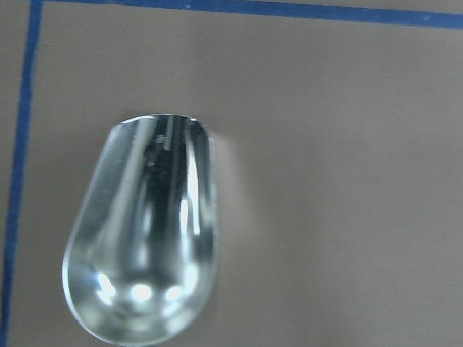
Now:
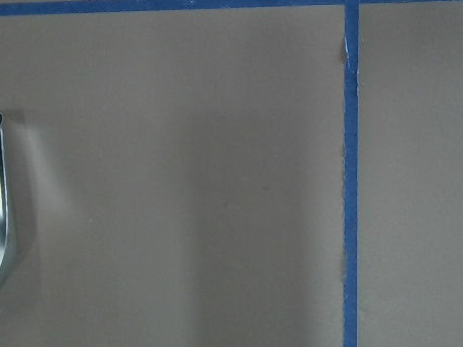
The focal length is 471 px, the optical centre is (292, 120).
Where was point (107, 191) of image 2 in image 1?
[308, 214]
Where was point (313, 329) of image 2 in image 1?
out of view
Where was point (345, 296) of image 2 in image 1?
out of view
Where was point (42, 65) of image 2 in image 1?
[245, 70]
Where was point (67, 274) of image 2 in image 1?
[252, 301]
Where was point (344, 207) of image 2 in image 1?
out of view
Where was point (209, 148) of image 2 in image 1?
[430, 177]
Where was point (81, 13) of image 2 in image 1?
[297, 18]
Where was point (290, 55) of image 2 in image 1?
out of view
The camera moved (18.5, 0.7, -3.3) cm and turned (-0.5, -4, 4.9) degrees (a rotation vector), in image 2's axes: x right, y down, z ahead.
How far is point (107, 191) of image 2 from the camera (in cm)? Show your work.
In image 1: (308, 214)
Lens distortion: small
Corrected for the turn = (308, 214) rotated by (0.5, 4, -4.9) degrees = (349, 207)
Disparity in x = 349 - 107 = 242 px
Pixels from centre = 349 - 292 = 57 px
Depth = (focal length * move right - pixels from centre * move ahead) / disparity = (471 * 18.5 - 57 * (-3.3)) / 242 = (8713.5 - (-188.1)) / 242 = 8901.6 / 242 = 36.8 cm
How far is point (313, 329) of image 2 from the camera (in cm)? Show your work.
In image 1: out of view, so can't triangulate
Depth ≈ 34.8 cm
